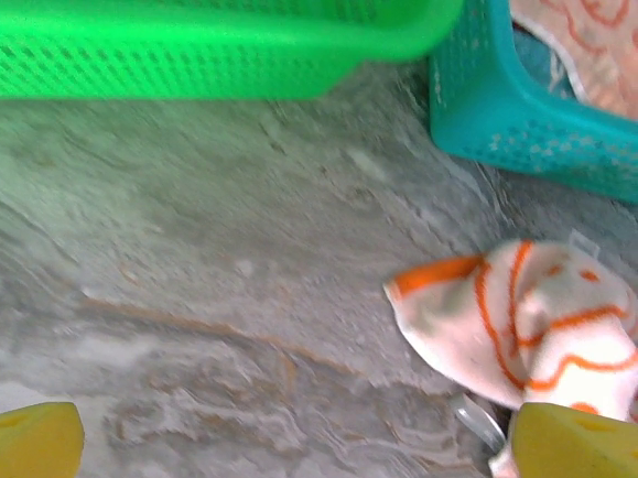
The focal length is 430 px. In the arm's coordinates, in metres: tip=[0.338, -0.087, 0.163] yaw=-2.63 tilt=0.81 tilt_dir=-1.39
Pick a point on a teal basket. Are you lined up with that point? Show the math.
Teal basket: at (495, 116)
Going straight down, the gripper lands at: (206, 411)
Error right in the picture ≈ 0.142 m
Error up in the picture ≈ 0.160 m
Picture right, in the arm's axes = (cos(yaw), sin(yaw)) = (cos(-2.63), sin(-2.63)) = (-0.872, -0.490)
Picture up, in the arm's axes = (-sin(yaw), cos(yaw)) = (0.490, -0.872)
Move = error right × picture right + error up × picture up = 0.142 × (-0.872, -0.490) + 0.160 × (0.490, -0.872) = (-0.045, -0.209) m
Target = tip + move = (0.338, -0.087) + (-0.045, -0.209) = (0.293, -0.296) m
Distance to move = √((-0.045)² + (-0.209)²) = 0.214 m
Lined up (within 0.02 m)? 0.214 ≥ 0.02, so no
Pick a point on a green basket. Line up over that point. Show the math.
Green basket: at (213, 65)
Going straight down, the gripper lands at: (206, 411)
Error right in the picture ≈ -0.016 m
Error up in the picture ≈ 0.159 m
Picture right, in the arm's axes = (cos(yaw), sin(yaw)) = (cos(-2.63), sin(-2.63)) = (-0.872, -0.490)
Picture up, in the arm's axes = (-sin(yaw), cos(yaw)) = (0.490, -0.872)
Move = error right × picture right + error up × picture up = -0.016 × (-0.872, -0.490) + 0.159 × (0.490, -0.872) = (0.092, -0.131) m
Target = tip + move = (0.338, -0.087) + (0.092, -0.131) = (0.430, -0.218) m
Distance to move = √(0.092² + (-0.131)²) = 0.160 m
Lined up to begin with (within 0.02 m)? 0.160 ≥ 0.02, so no
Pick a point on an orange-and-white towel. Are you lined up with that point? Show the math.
Orange-and-white towel: at (526, 322)
Going straight down, the gripper lands at: (206, 411)
Error right in the picture ≈ 0.180 m
Error up in the picture ≈ 0.050 m
Picture right, in the arm's axes = (cos(yaw), sin(yaw)) = (cos(-2.63), sin(-2.63)) = (-0.872, -0.490)
Picture up, in the arm's axes = (-sin(yaw), cos(yaw)) = (0.490, -0.872)
Move = error right × picture right + error up × picture up = 0.180 × (-0.872, -0.490) + 0.050 × (0.490, -0.872) = (-0.132, -0.132) m
Target = tip + move = (0.338, -0.087) + (-0.132, -0.132) = (0.206, -0.219) m
Distance to move = √((-0.132)² + (-0.132)²) = 0.187 m
Lined up (within 0.02 m)? 0.187 ≥ 0.02, so no
